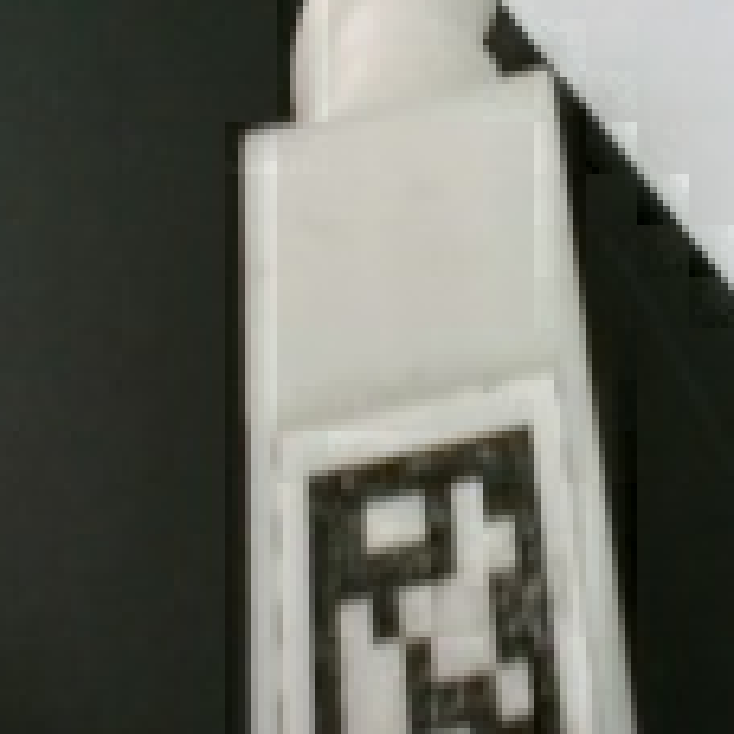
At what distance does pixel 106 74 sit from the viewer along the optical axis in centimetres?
14.4

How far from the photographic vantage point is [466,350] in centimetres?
8.9

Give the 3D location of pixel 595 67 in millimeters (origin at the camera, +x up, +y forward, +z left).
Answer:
(23, 135, -31)

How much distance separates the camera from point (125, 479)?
125 millimetres

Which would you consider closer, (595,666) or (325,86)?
(595,666)

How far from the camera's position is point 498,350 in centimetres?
8.9

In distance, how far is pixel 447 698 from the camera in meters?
0.079

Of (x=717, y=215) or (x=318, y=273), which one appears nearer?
(x=318, y=273)

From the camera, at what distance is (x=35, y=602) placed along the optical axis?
12.1cm

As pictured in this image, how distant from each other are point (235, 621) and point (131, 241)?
0.034 meters

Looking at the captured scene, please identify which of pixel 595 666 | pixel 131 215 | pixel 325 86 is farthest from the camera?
pixel 131 215

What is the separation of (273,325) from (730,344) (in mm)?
59

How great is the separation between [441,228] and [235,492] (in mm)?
40

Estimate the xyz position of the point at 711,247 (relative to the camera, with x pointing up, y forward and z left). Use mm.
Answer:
(9, 124, -43)

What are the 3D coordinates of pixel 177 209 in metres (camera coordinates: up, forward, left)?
(0.011, 0.136, 0.024)

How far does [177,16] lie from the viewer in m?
0.146

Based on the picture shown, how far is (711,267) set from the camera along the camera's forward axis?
123 millimetres

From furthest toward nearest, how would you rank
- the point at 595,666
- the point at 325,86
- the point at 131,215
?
the point at 131,215, the point at 325,86, the point at 595,666

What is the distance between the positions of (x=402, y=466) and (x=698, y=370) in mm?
50

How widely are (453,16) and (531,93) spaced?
0.052ft

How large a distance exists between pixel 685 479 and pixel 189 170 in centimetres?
6.8

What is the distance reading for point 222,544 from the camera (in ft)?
0.395

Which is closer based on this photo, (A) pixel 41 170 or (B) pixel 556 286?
(B) pixel 556 286
